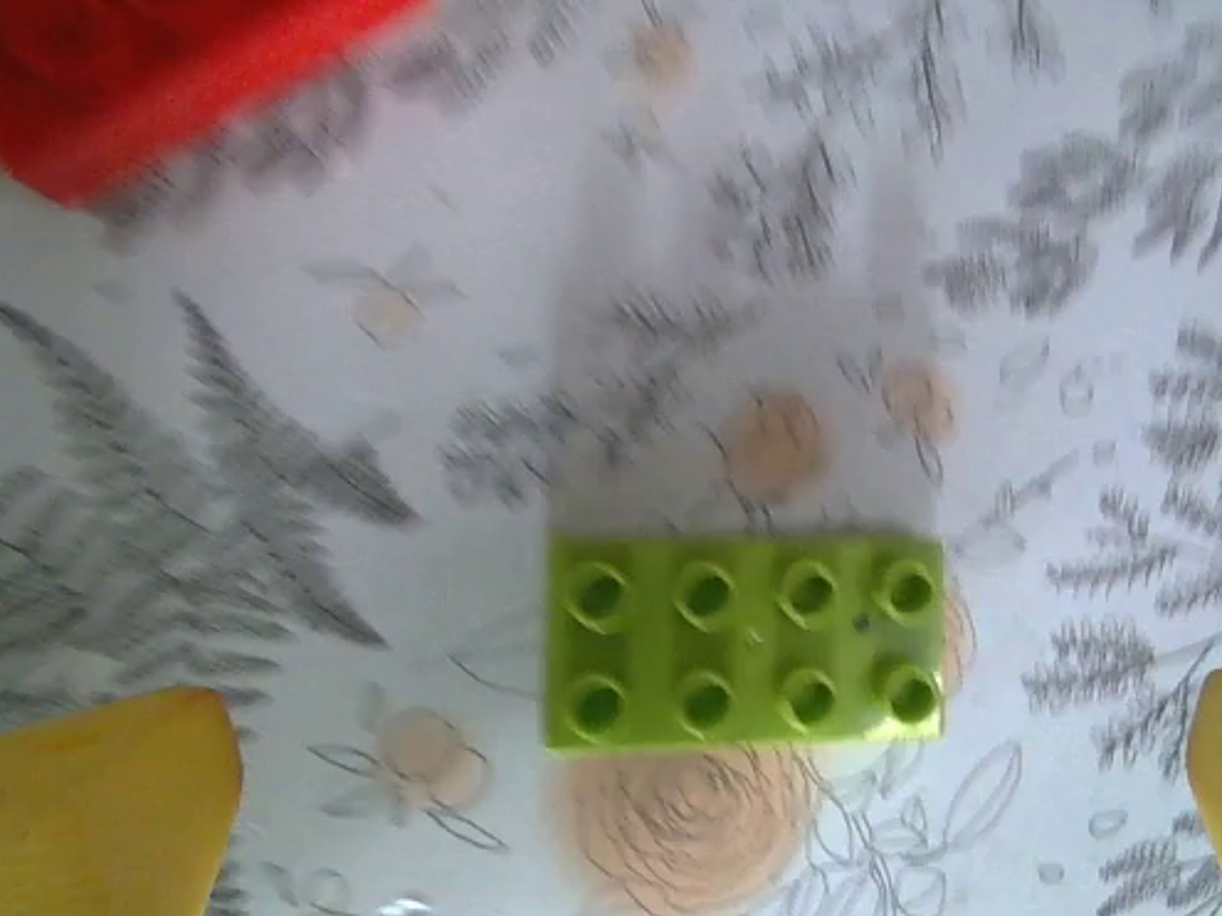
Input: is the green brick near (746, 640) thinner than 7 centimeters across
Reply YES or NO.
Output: YES
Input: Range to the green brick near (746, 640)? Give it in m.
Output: 0.147 meters
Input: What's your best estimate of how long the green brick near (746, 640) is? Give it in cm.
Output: 6.3 centimeters
